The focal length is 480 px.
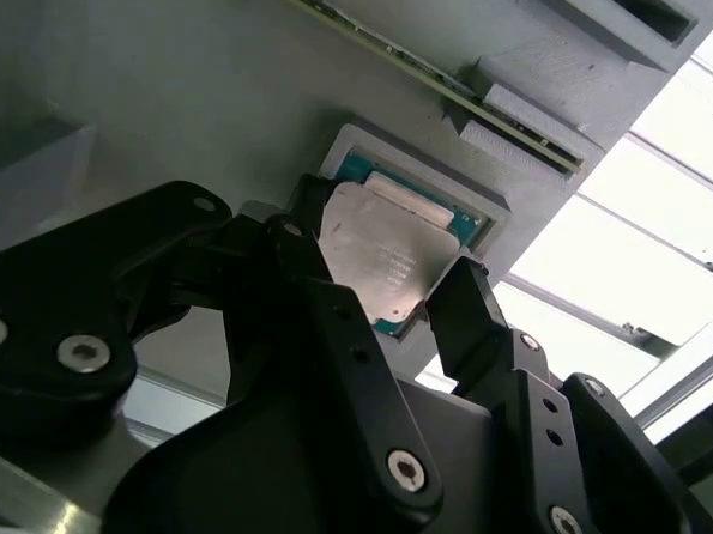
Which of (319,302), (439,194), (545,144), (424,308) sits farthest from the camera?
(424,308)

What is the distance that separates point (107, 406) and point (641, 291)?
181mm

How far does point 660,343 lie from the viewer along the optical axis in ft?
0.624

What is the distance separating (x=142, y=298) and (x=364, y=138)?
74 mm

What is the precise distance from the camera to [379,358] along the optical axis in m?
0.083

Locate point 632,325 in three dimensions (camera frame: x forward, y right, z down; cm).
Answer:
(18.5, 10.8, 2.3)

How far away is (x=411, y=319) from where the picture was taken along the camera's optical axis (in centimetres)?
16.5

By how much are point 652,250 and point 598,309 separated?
0.096 ft

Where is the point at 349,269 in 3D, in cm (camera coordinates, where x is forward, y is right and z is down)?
(15.2, -0.2, 0.1)

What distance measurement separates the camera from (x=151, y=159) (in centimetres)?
15.0

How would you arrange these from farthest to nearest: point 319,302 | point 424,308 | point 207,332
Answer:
point 207,332
point 424,308
point 319,302

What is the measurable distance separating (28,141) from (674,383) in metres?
0.249

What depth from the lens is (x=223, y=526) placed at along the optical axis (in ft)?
0.181

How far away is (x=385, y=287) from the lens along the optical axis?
15.6 cm

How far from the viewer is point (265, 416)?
0.072 m

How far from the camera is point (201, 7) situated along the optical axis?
126 millimetres

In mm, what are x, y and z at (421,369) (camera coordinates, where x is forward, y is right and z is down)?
(195, 27, 42)

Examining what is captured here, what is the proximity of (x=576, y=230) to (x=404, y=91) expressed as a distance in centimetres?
7.8

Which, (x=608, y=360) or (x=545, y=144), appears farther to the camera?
(x=608, y=360)

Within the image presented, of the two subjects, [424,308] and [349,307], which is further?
[424,308]

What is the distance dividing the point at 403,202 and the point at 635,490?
0.290 ft

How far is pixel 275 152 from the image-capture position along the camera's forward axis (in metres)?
0.147

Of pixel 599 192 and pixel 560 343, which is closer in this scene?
pixel 599 192
